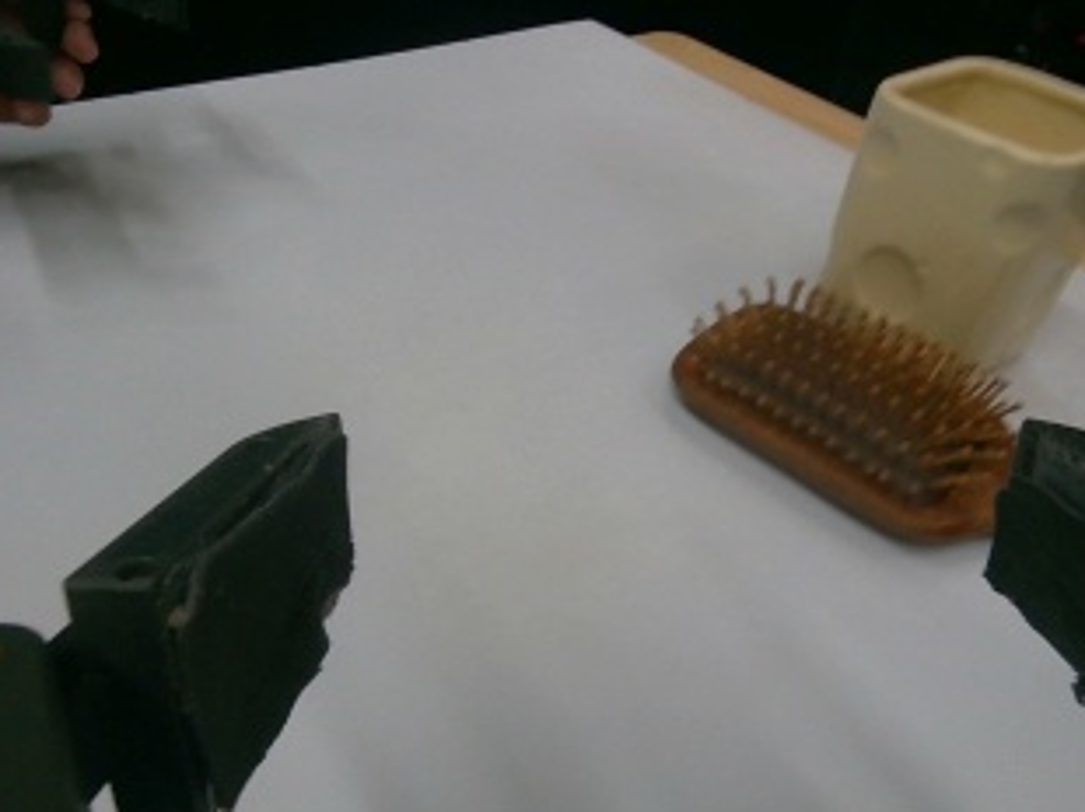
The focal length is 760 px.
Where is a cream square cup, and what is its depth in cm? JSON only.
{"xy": [999, 152], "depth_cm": 25.5}
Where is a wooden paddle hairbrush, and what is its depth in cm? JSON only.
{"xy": [838, 393], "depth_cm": 27.8}
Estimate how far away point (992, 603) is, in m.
0.251
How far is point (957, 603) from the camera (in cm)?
25.1
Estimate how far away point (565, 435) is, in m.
0.297
